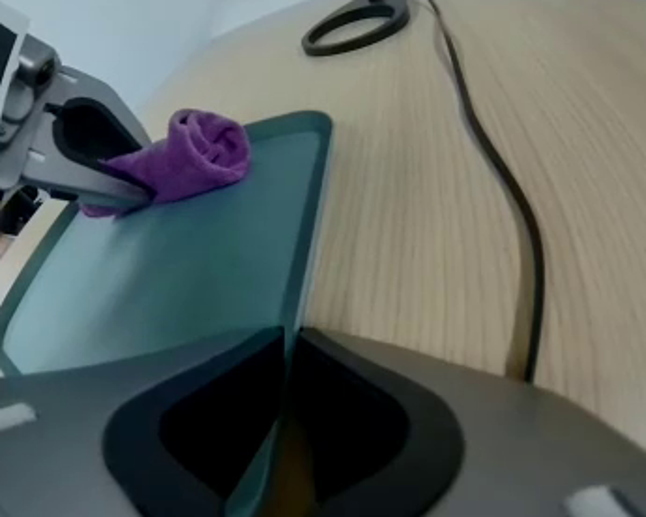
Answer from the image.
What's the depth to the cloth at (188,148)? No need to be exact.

About 16 centimeters

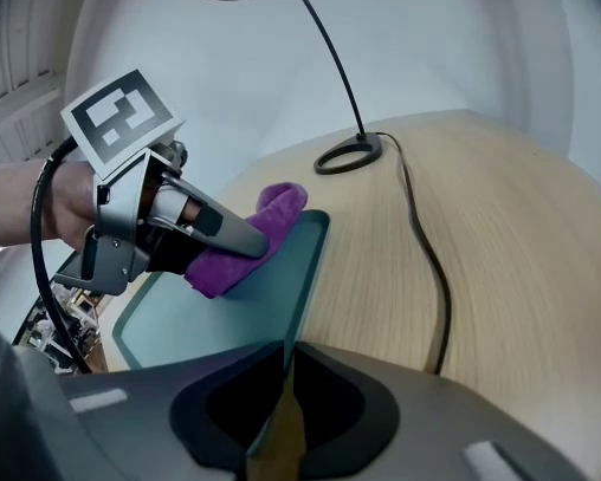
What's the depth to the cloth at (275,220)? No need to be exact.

About 18 centimeters

